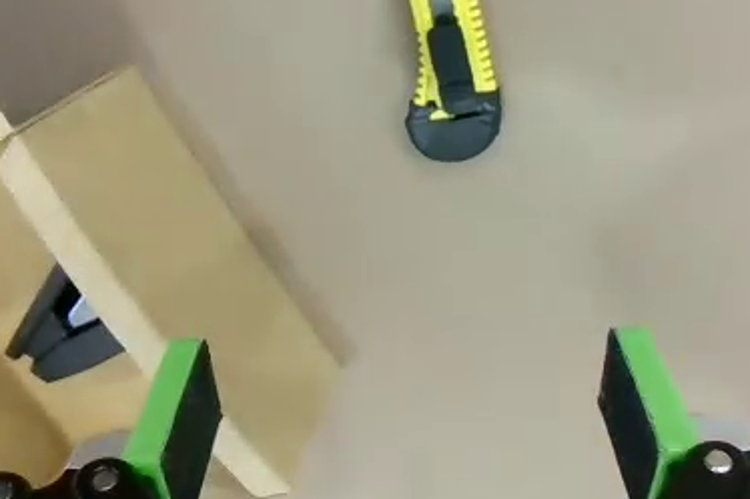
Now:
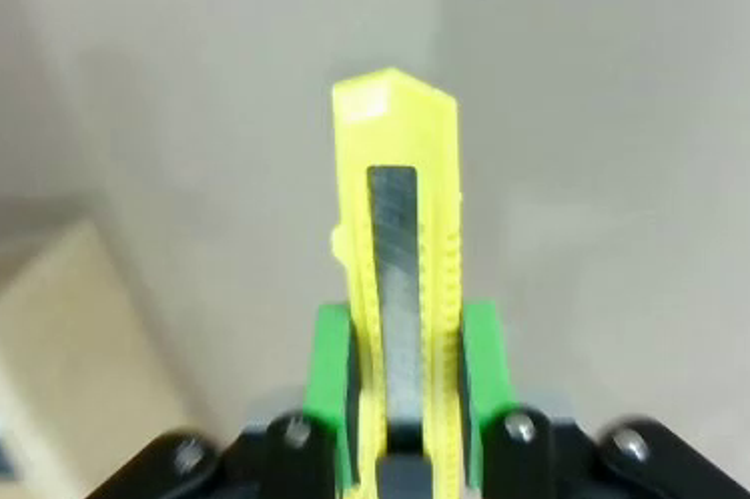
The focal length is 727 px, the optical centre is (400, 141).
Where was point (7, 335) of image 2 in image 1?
[51, 146]
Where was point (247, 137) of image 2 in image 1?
out of view
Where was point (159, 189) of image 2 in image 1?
[188, 24]
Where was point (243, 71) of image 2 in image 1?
out of view
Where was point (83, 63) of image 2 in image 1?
out of view
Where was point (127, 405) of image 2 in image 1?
[182, 229]
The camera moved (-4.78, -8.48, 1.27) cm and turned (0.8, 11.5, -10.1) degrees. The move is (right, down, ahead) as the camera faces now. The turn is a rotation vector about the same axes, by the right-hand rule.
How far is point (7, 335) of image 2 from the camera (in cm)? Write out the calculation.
Same point in image 1: (51, 146)
Lens distortion: too large to triangulate
Estimated depth: about 20.6 cm
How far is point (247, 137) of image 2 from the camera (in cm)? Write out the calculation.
Same point in image 1: out of view, so can't triangulate
Estimated depth: about 25.5 cm
